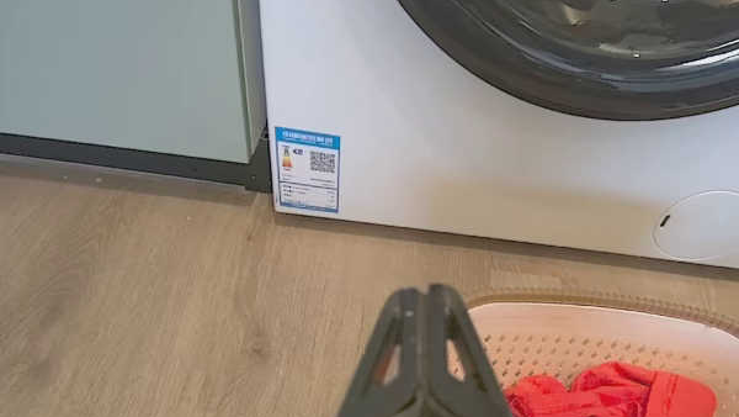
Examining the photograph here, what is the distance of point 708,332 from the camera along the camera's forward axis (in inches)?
18.44

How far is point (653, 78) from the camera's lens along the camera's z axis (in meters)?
0.493

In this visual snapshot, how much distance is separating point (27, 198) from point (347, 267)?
0.388m

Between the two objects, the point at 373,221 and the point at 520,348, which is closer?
the point at 520,348

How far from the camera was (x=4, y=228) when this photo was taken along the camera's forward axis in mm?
717

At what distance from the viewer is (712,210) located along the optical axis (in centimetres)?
62.7

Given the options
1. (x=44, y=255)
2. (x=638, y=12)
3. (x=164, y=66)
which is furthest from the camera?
(x=44, y=255)

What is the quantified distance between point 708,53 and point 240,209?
1.750 feet

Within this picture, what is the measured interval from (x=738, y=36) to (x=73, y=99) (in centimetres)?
62.8

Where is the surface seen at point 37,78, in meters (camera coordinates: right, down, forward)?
(-0.326, -0.128, 0.636)

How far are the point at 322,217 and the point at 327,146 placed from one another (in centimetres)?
13.6

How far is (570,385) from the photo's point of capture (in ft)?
1.765

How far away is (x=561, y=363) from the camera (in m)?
0.522

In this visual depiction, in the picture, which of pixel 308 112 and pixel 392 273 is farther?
pixel 392 273

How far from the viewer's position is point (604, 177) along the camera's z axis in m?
0.613

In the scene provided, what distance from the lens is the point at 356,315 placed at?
2.116 ft

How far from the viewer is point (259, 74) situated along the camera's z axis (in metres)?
0.612

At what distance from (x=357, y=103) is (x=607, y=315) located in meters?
0.303

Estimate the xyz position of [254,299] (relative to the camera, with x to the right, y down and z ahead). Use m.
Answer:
(-0.121, 0.096, 0.656)

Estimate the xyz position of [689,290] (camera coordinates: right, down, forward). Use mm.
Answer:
(388, 100, 693)

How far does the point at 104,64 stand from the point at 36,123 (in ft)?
0.422

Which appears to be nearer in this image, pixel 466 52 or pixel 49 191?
pixel 466 52

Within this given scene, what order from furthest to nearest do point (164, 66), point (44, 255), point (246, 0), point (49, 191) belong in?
point (49, 191) > point (44, 255) > point (164, 66) > point (246, 0)
